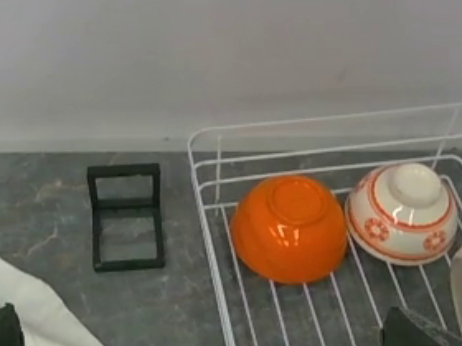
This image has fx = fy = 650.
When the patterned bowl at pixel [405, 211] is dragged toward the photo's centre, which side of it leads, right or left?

Left

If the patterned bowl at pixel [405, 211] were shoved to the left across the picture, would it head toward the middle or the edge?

The middle

